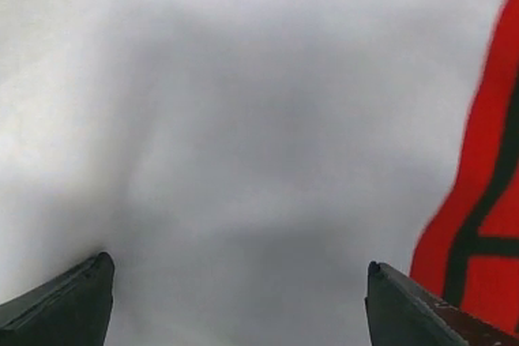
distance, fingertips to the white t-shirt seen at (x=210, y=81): 2 inches
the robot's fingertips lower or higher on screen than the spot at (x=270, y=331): higher
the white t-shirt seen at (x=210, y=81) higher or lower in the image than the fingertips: higher
